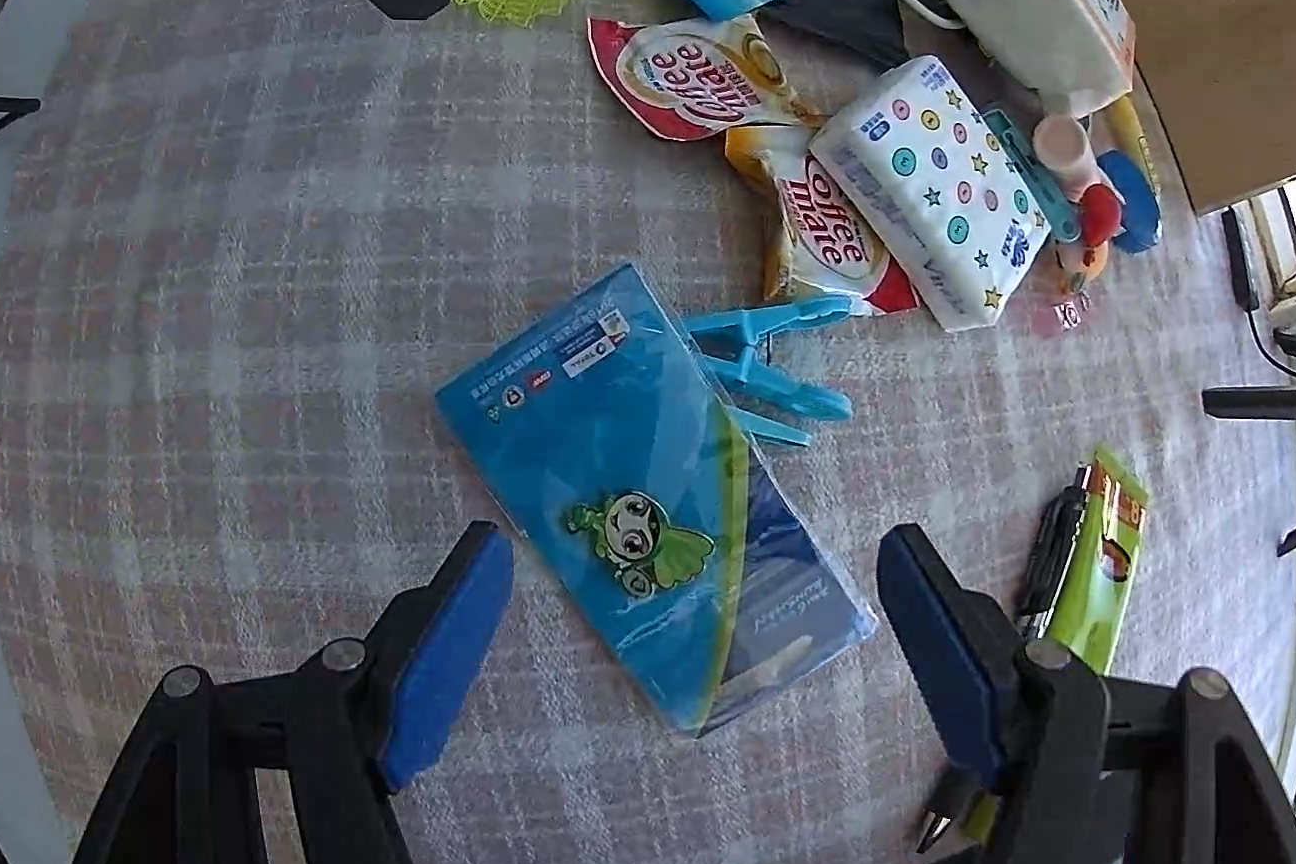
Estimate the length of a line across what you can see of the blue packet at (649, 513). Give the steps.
Real span ≈ 5.4 cm
Edges: (557, 575), (751, 446)
Span in pixels = √((751 - 557)² + (575 - 446)²) = 233 px
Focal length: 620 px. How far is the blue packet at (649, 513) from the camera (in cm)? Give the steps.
Depth = focal length × real span / span in pixels = 620 × 5.4 / 233 = 14.4 cm
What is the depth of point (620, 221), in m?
0.16
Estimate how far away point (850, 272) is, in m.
0.17
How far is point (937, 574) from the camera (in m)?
0.09
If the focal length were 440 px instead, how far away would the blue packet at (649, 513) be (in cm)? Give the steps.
Depth = focal length × real span / span in pixels = 440 × 5.4 / 233 = 10.2 cm
